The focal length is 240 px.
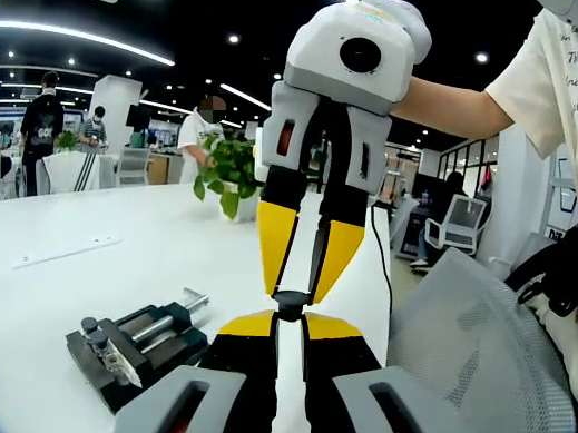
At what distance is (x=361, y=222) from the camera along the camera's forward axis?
125mm

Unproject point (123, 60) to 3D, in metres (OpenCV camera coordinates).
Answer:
(-3.308, -3.103, 3.041)

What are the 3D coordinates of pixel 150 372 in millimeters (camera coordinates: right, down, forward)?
(-129, 148, 157)

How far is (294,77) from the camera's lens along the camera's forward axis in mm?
127

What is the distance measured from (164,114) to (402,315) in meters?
6.325

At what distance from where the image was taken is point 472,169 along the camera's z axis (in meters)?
3.588

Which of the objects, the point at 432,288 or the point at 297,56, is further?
the point at 432,288

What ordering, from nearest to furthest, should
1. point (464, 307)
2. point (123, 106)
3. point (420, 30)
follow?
point (420, 30)
point (464, 307)
point (123, 106)

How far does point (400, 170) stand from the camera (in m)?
4.986

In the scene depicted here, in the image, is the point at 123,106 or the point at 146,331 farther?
the point at 123,106

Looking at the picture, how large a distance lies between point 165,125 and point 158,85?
1086 mm

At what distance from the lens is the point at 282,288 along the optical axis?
0.419 meters

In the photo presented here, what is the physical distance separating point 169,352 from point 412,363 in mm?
295

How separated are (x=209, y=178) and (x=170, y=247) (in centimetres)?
30.5

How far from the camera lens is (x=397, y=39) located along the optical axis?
0.280 ft

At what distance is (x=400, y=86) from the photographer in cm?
11.1

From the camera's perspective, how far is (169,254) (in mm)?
457

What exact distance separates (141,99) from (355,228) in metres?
6.249

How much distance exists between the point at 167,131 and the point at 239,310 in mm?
5945

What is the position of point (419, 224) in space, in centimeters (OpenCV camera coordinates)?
(156.5, 9.9, 252.9)

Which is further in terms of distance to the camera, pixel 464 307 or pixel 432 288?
pixel 432 288

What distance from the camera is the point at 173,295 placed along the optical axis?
1.068 ft

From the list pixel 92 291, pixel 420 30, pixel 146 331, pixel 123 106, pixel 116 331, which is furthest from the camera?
pixel 123 106
